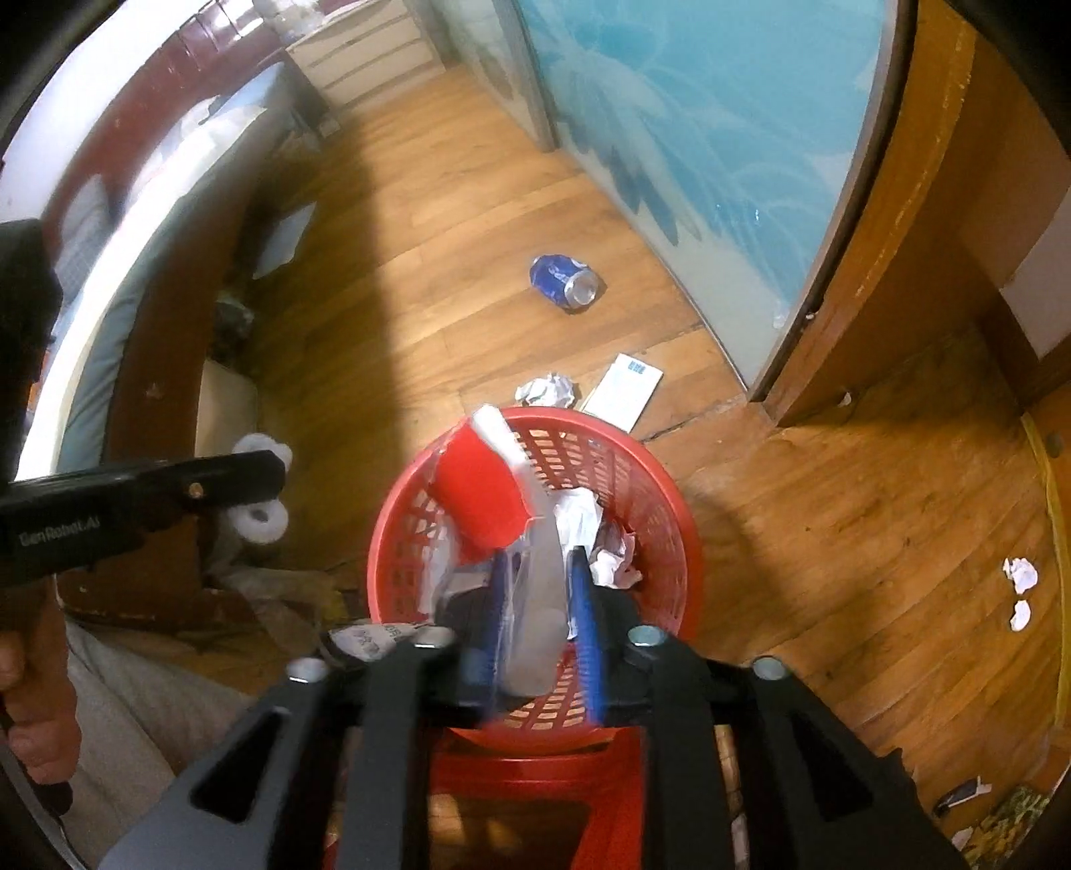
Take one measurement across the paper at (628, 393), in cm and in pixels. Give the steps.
Real size: about 7.5 cm
Endpoints: (601, 380), (646, 403)
Size in pixels = sqrt((646 - 601)^2 + (403 - 380)^2) = 51 px
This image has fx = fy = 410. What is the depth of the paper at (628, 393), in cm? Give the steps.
Distance from the camera = focal length * real size / size in pixels = 410 * 7.5 / 51 = 60.3 cm
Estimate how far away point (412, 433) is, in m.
0.655
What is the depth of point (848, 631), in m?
0.418
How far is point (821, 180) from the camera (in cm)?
19.7
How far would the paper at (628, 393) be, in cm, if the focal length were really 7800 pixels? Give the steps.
Distance from the camera = focal length * real size / size in pixels = 7800 * 7.5 / 51 = 1147.1 cm
